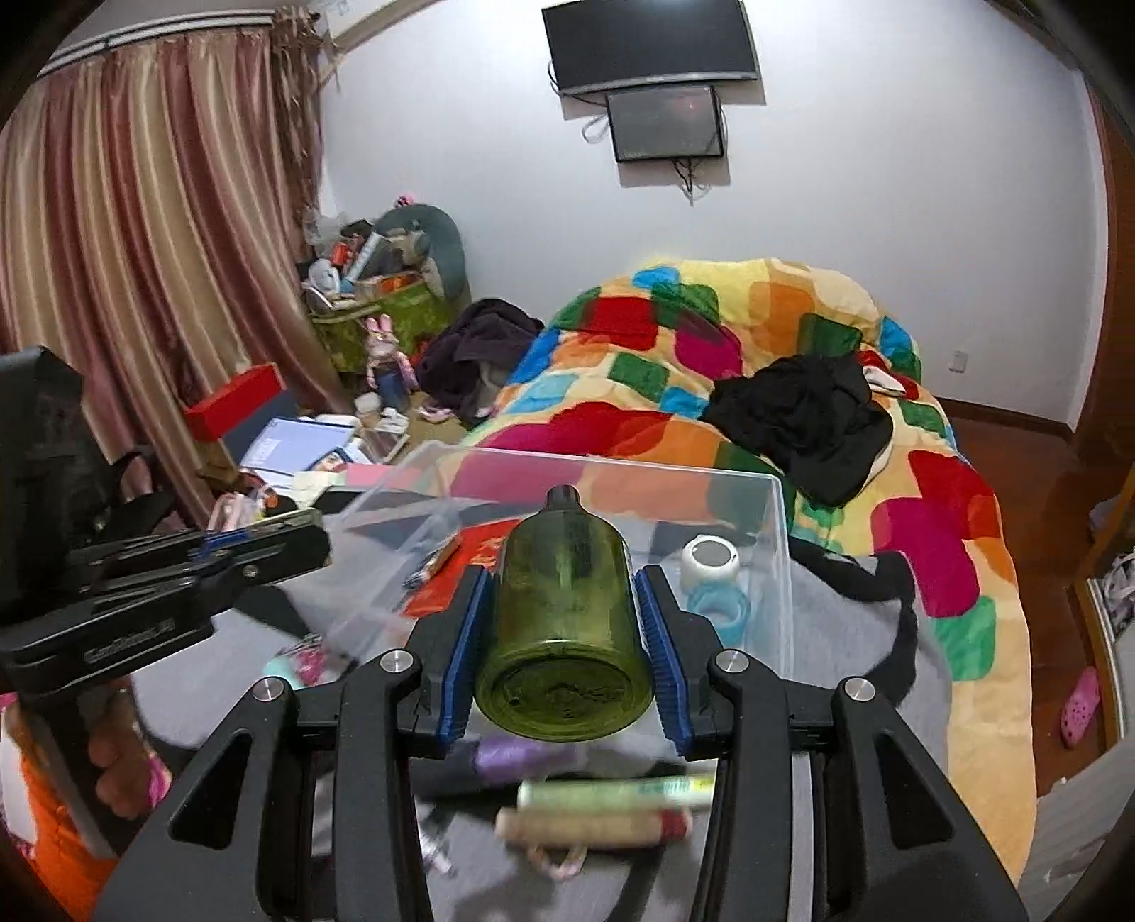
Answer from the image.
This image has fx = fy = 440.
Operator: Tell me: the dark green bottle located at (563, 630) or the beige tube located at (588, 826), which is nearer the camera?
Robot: the dark green bottle
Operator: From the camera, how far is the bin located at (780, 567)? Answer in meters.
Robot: around 0.183 meters
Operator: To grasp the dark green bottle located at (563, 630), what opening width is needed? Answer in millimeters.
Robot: around 35 millimeters
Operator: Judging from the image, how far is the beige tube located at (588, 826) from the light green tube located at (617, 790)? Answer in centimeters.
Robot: around 2.2 centimeters
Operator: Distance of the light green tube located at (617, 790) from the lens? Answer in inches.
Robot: around 5.9 inches
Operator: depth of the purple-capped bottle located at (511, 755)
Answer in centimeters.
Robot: around 15.7 centimeters
